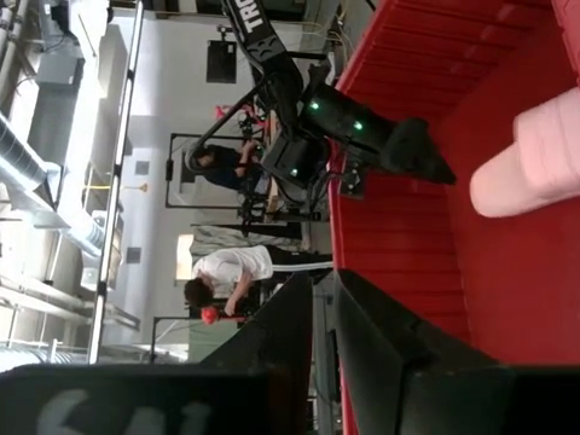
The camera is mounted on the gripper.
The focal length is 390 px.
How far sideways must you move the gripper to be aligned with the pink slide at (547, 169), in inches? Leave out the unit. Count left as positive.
-9.9
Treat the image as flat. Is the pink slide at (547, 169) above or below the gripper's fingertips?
above
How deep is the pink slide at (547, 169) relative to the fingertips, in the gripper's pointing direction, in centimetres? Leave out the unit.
29.3
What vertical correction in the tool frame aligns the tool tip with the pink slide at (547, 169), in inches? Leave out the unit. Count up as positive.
-1.2
